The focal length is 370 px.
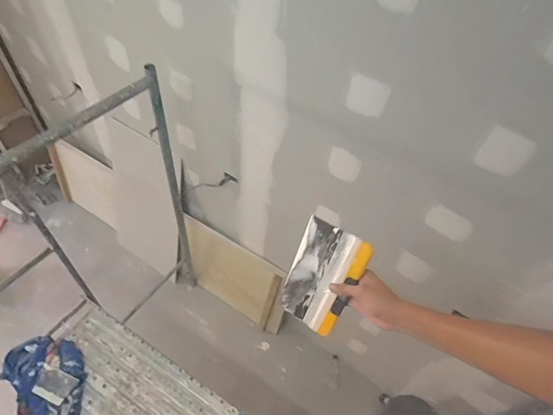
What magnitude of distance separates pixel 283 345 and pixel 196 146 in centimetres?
123.0

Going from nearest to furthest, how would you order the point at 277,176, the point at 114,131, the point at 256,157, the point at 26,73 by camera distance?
the point at 277,176
the point at 256,157
the point at 114,131
the point at 26,73

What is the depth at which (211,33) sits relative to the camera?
4.206ft

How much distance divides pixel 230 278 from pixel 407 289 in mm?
1022

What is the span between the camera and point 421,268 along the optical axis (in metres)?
1.304

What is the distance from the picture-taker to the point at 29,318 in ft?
6.780

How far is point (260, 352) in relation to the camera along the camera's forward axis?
2071 mm

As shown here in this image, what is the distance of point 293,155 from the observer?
132.5 cm

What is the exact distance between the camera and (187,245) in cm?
206.8

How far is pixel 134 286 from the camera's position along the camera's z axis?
7.818 feet

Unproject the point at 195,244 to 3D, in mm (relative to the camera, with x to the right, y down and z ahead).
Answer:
(-448, 207, 2042)

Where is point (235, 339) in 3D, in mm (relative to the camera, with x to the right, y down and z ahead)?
(-242, 777, 2163)

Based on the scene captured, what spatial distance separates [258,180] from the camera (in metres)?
1.724

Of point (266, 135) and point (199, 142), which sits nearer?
point (266, 135)

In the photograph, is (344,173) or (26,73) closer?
(344,173)

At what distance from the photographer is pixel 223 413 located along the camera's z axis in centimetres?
132.3

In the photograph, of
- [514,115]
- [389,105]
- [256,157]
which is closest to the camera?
[514,115]

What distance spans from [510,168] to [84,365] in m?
1.537

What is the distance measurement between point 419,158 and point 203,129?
96.0 centimetres

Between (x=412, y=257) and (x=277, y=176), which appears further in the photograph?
(x=277, y=176)

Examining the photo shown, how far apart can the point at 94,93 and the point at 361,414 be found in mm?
2182

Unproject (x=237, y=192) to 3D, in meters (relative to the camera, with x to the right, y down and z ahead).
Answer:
(-0.187, -0.071, 1.778)

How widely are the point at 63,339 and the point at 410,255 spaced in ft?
4.381
